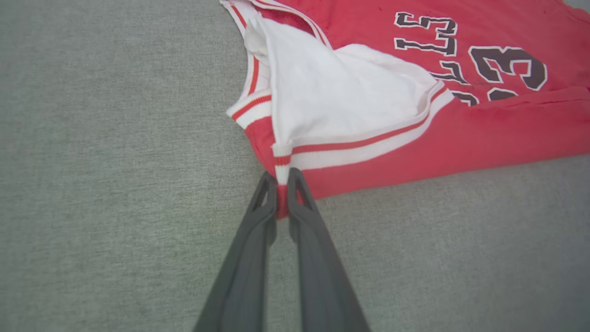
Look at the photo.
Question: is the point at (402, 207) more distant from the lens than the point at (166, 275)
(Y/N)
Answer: Y

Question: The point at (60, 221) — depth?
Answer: 128 mm

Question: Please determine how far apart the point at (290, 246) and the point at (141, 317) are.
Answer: 91 mm

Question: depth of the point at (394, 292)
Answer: 144 mm

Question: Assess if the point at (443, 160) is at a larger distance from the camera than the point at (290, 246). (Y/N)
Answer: Y

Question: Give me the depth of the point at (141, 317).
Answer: 121 mm

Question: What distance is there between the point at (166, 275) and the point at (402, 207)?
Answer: 156 mm

